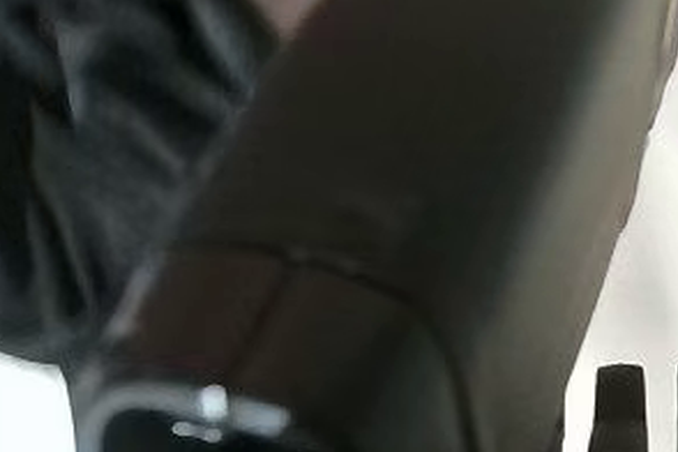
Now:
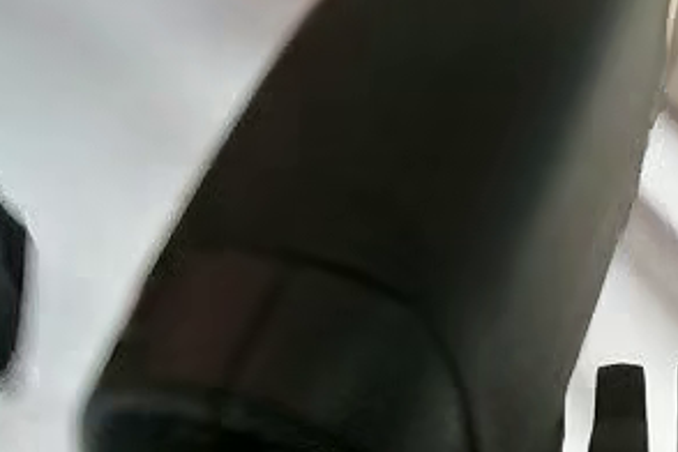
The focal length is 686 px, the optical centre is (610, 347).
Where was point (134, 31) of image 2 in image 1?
out of view
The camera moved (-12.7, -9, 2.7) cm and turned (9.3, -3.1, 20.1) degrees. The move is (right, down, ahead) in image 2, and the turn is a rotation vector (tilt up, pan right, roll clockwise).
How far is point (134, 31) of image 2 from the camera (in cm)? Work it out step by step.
Same point in image 1: out of view, so can't triangulate
Depth: about 34.0 cm
